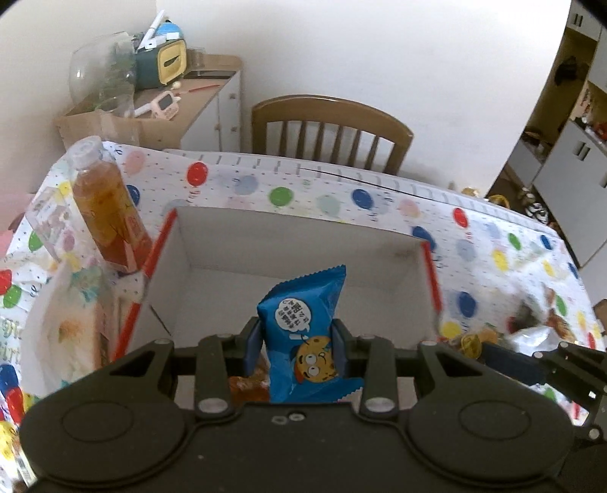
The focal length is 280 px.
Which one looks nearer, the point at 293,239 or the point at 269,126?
the point at 293,239

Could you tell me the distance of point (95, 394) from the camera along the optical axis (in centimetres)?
5.2

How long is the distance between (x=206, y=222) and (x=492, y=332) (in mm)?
387

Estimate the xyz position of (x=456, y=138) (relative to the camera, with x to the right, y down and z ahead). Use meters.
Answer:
(0.699, -0.530, 1.025)

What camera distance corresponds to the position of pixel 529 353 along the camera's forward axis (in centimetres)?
29.0

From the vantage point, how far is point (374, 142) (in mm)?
746

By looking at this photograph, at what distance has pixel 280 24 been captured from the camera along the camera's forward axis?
73.4 cm

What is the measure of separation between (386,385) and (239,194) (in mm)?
420

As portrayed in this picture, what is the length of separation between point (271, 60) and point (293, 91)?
0.499 ft

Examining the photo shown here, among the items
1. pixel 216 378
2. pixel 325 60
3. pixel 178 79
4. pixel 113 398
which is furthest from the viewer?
pixel 325 60

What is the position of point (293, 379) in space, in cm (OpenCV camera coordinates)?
(-0.2, 5.9, 12.8)

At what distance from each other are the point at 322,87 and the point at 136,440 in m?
1.132

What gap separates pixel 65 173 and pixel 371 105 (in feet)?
3.401

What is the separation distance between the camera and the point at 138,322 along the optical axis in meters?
0.207

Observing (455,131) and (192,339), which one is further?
(455,131)

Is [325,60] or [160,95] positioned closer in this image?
[160,95]

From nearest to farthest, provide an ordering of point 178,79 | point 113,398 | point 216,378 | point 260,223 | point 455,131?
point 113,398, point 216,378, point 260,223, point 178,79, point 455,131

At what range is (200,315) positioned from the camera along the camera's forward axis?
0.315m

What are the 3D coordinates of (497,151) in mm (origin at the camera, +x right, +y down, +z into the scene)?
(952, -508, 1032)

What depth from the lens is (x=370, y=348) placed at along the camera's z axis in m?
0.096

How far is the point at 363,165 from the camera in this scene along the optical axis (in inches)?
32.42

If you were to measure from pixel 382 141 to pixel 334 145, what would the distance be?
0.472 ft

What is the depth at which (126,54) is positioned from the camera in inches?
19.29
